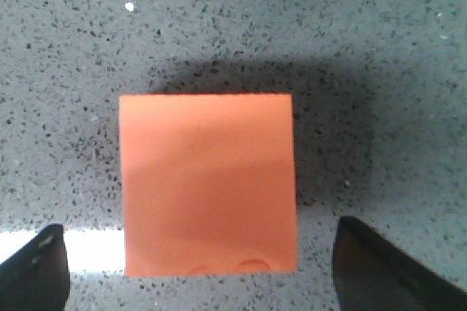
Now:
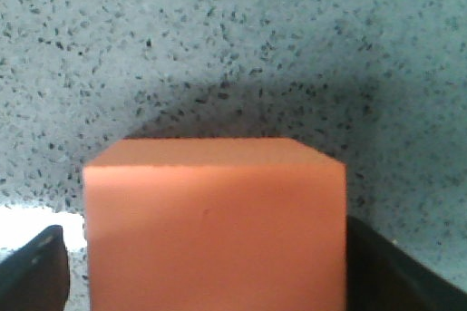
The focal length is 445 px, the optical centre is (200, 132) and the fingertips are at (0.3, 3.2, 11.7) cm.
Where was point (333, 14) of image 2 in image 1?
[295, 10]
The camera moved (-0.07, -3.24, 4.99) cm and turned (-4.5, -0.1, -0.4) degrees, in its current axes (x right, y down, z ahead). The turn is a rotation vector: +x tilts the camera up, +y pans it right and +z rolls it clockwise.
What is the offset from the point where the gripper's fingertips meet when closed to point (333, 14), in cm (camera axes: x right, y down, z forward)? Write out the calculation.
Same point in image 1: (295, 10)
Lens distortion: small
With the camera's turn undone = (295, 10) rotated by (4.5, 0.1, 0.4) degrees = (299, -28)
Disparity in y = -28 - 14 = -42 px
Pixels from centre = -28 - 132 = -160 px
Depth = (focal length · move down - pixels from centre · move ahead) / disparity = (445 · (-3.24) - (-160) · 4.99) / (-42) = (-1441.8 - (-798.4)) / (-42) = -643.4 / (-42) = 15.3 cm
Right of the camera = (x - centre x) · depth / focal length = (333 - 200) · 15.3 / 445 = 4.6 cm
Down from the camera = (y - centre y) · depth / focal length = (14 - 132) · 15.3 / 445 = -4.1 cm
Offset = (right, down, depth) - fingertips = (4.6, -4.1, 15.3) - (0.3, 3.2, 11.7) = (4.3, -7.3, 3.6) cm
Is that point where the fingertips would close? no
